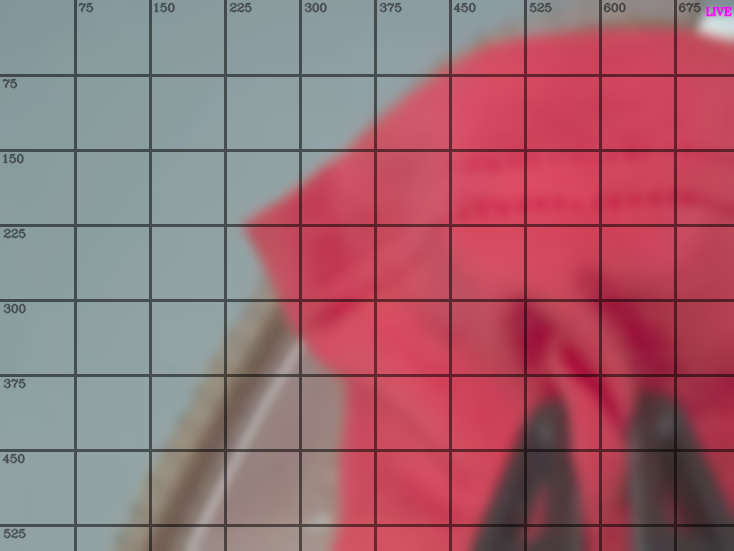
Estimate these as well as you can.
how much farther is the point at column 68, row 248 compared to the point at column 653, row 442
~342mm.
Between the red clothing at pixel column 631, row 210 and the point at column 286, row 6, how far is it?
~342mm.
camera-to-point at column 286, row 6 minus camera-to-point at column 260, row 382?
~205mm.
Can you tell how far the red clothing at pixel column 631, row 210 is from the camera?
~94mm.
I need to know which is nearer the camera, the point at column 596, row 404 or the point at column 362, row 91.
The point at column 596, row 404.
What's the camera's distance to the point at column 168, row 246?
~405mm.
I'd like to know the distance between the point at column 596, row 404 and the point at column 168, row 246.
~332mm.
